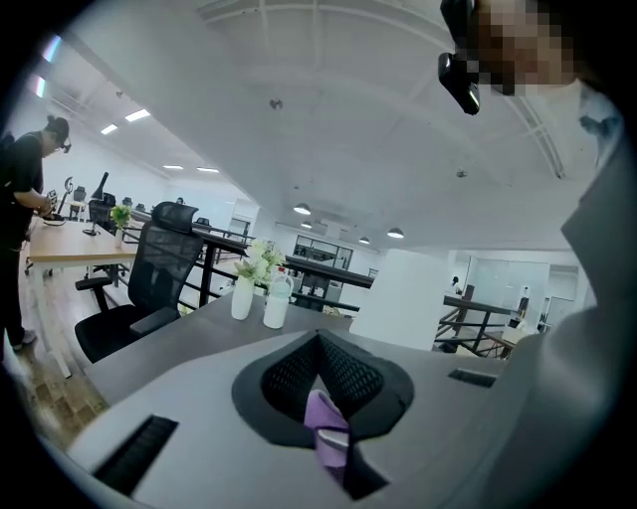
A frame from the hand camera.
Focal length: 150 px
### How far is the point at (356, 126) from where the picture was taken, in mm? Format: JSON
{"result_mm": 2223}

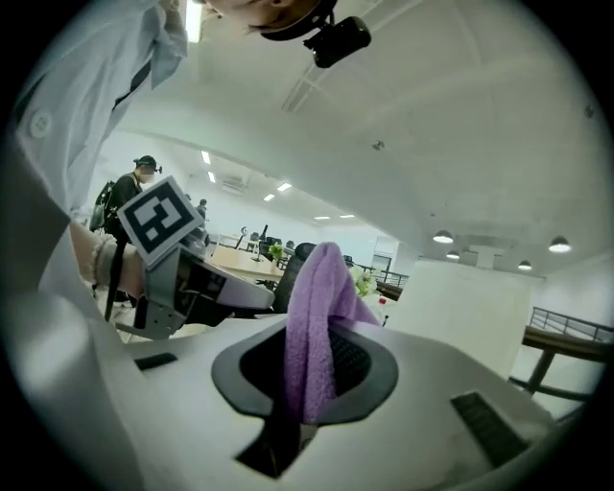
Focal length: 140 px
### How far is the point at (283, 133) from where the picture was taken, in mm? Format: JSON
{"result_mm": 2115}

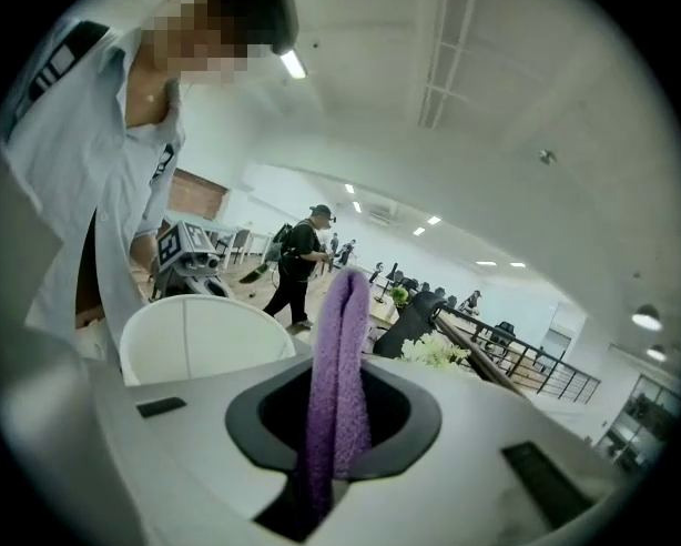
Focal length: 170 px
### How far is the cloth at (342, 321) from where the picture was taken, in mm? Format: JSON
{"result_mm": 92}

